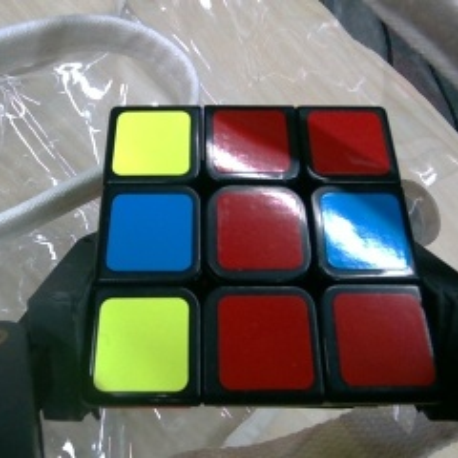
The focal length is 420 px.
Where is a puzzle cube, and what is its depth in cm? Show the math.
Position in the image: (260, 252)
Endpoints: (98, 255), (415, 255)
Size in pixels = 415 − 98 = 317 px
Actual size ≈ 6.0 cm
Depth = focal length × actual size ÷ size in pixels = 420 × 6.0 ÷ 317 = 7.9 cm
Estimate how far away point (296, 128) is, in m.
0.09
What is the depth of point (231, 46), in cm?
29.0
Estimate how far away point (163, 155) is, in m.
0.09
